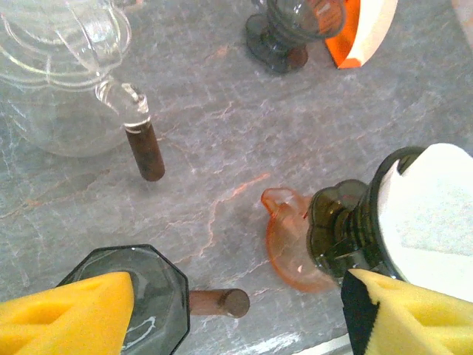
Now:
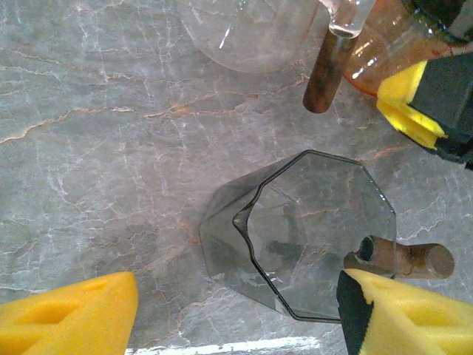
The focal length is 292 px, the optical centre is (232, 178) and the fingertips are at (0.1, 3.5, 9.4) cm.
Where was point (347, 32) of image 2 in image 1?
[140, 124]
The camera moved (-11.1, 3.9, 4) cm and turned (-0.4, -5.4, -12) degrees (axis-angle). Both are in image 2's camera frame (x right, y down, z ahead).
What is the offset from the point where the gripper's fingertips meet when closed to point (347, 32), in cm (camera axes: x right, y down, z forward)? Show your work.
Match in image 1: (140, 124)
Lens distortion: small
With the camera's turn undone = (140, 124) rotated by (0.4, 5.4, 12) degrees = (182, 108)
Shift in x = 182 − 347 = -165 px
Pixels from centre = 182 − 232 = -50 px
Depth = (focal length × move right − pixels from centre × move ahead) / shift = (292 × (-11.1) − (-50) × 4) / (-165) = (-3241.2 − (-200)) / (-165) = -3041.2 / (-165) = 18.4 cm
Right of the camera = (x − centre x) × depth / focal length = (347 − 232) × 18.4 / 292 = 7.2 cm
Down from the camera = (y − centre y) × depth / focal length = (32 − 178) × 18.4 / 292 = -9.2 cm
Offset = (right, down, depth) − fingertips = (7.2, -9.2, 18.4) − (0.1, 3.5, 9.4) = (7.1, -12.7, 9.0) cm
Is that point where the fingertips would close? no
